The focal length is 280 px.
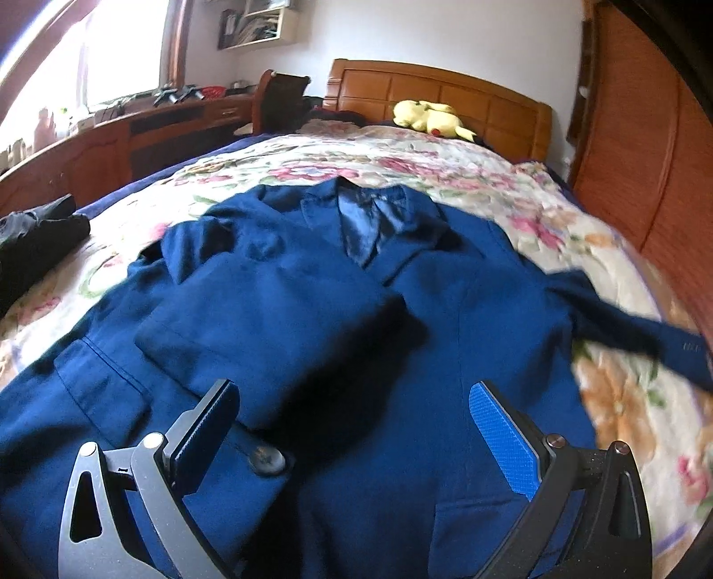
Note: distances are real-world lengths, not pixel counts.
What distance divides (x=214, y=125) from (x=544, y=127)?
1.971 metres

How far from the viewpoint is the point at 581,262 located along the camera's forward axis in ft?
1.261

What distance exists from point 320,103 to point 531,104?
4.474 feet

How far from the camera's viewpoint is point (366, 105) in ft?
4.524

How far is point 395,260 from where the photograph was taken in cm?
29.4

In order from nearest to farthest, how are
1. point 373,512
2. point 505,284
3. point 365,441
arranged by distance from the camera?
point 373,512
point 365,441
point 505,284

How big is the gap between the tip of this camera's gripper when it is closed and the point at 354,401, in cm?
4.8

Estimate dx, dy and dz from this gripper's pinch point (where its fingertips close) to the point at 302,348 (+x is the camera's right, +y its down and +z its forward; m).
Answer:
(-0.035, -0.008, 0.040)

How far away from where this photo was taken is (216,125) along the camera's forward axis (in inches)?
46.94

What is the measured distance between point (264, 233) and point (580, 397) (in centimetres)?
37.7

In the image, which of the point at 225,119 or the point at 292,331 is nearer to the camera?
the point at 292,331

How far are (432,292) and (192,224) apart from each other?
286 millimetres

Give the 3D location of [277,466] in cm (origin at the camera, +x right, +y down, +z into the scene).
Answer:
(-4.1, 8.4, 11.9)

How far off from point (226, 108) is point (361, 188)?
142.4cm

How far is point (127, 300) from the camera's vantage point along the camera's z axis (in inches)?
7.59

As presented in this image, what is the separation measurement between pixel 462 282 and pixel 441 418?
0.162 metres

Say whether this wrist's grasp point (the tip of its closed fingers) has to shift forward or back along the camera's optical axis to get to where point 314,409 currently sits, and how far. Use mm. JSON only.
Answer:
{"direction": "forward", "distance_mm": 31}

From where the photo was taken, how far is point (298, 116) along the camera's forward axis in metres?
1.259

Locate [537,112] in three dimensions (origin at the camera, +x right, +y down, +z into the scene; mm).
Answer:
(1106, -1166, 1092)

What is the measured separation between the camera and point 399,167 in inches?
29.70

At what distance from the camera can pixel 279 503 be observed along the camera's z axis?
0.351ft

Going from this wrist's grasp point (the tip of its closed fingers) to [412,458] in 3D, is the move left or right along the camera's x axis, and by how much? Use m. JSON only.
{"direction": "right", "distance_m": 0.031}

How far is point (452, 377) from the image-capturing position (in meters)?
0.188

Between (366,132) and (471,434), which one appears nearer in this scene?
(471,434)

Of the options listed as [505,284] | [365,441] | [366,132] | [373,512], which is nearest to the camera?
[373,512]

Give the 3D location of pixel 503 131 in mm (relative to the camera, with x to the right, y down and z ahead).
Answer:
(874, -1026, 1223)

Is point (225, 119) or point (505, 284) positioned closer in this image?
point (505, 284)
